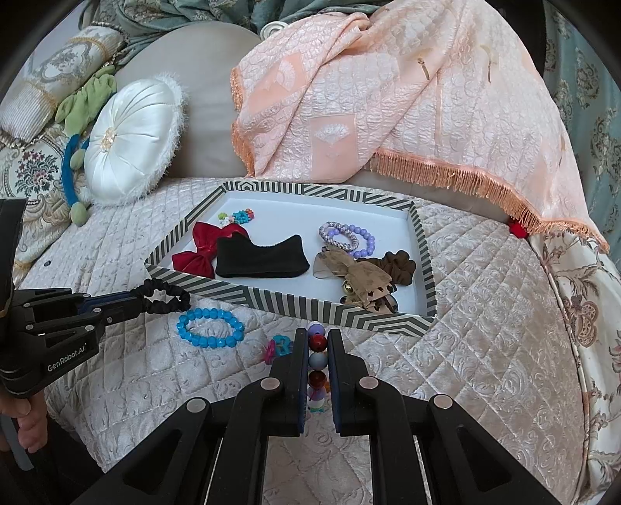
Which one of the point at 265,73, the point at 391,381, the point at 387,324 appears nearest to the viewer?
the point at 391,381

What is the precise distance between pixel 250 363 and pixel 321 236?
0.18m

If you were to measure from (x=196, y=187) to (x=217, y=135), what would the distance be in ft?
0.48

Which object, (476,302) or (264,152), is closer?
(476,302)

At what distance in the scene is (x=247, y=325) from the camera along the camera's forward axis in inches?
9.04

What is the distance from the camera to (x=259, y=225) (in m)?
0.35

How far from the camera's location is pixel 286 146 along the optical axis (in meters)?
0.45

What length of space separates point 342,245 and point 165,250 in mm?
232

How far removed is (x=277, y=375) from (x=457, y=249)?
34.1 centimetres

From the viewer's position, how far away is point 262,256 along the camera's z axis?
0.26m

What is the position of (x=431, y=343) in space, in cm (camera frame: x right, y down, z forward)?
(12.0, 6.8, 21.6)

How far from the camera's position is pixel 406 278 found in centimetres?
25.3

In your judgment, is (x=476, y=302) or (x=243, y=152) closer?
(x=476, y=302)

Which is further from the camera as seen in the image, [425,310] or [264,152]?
[264,152]

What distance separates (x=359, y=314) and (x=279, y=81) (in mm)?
463

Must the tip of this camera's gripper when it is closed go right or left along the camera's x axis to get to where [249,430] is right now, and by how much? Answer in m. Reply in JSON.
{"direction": "left", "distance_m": 0.019}

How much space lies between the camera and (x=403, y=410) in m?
0.06

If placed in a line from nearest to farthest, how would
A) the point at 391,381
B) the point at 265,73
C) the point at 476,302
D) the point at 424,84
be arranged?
1. the point at 391,381
2. the point at 476,302
3. the point at 424,84
4. the point at 265,73

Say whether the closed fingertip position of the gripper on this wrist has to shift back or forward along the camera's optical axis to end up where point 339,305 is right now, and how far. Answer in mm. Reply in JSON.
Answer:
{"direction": "forward", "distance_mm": 75}

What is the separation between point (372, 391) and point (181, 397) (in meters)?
0.18

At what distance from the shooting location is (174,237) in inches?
11.44

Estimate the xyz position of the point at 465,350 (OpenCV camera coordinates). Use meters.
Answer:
(0.159, 0.077, 0.204)

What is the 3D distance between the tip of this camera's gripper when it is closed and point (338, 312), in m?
0.09

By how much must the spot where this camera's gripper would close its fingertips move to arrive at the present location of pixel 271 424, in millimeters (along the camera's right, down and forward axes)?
(-14, 11, -63)

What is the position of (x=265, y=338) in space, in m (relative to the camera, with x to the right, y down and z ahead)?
(-0.045, 0.059, 0.220)

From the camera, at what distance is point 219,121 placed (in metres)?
0.47

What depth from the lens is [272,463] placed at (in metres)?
0.14
